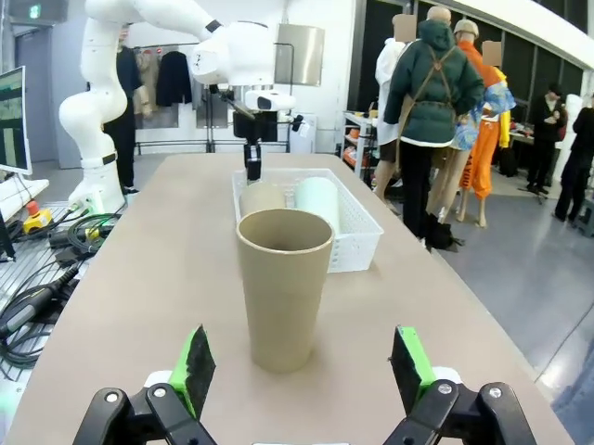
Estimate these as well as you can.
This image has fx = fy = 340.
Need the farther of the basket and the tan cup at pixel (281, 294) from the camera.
The basket.
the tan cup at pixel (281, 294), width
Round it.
7 centimeters.
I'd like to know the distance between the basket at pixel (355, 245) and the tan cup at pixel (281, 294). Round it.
23 centimeters.
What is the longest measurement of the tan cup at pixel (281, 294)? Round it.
17 centimeters.
